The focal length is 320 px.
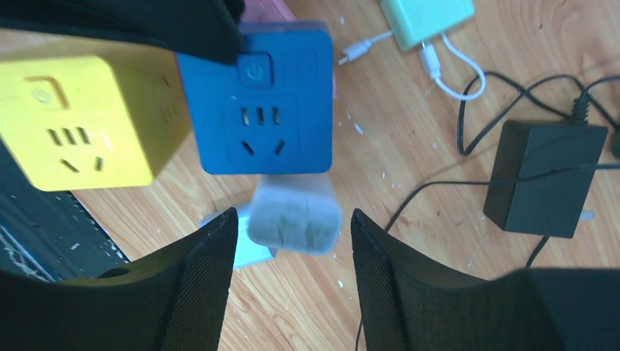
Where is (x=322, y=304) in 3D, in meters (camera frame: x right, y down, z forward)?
(0.012, 0.109, 0.261)

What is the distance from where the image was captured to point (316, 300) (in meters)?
0.26

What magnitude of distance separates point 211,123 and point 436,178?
0.17 m

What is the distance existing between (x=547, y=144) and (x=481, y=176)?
47 mm

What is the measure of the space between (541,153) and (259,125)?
17.1 centimetres

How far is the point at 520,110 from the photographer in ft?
0.69

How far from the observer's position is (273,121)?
13.0 cm

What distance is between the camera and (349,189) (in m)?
0.23

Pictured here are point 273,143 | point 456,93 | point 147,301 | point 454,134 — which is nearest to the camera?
point 147,301

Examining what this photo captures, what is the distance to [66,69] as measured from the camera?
0.386 feet

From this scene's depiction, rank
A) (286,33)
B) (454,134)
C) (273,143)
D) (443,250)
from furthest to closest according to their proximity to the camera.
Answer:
(443,250)
(454,134)
(273,143)
(286,33)

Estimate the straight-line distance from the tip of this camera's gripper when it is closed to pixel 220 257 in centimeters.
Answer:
4.4

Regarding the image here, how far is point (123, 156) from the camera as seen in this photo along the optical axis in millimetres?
137

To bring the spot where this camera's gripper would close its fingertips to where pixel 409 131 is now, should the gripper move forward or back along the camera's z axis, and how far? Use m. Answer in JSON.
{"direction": "forward", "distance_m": 0.068}

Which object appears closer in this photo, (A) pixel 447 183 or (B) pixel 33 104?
(B) pixel 33 104

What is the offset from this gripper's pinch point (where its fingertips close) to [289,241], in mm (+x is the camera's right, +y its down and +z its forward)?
(-1, 10, -14)

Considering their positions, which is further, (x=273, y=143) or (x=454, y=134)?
(x=454, y=134)

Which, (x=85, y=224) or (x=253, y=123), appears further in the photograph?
(x=85, y=224)

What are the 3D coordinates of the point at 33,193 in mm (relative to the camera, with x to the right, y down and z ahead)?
(-212, 15, 241)

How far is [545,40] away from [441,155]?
0.09 m

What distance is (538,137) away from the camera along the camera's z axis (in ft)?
0.61

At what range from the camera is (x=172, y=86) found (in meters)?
0.17

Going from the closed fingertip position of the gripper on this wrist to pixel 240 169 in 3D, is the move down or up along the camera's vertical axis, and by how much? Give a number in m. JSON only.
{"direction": "up", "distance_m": 0.021}

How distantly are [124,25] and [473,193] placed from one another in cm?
22.9

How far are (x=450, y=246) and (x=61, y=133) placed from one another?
0.25m

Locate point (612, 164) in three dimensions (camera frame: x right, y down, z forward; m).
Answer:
(0.164, -0.005, 0.168)

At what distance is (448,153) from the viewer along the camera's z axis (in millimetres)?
220
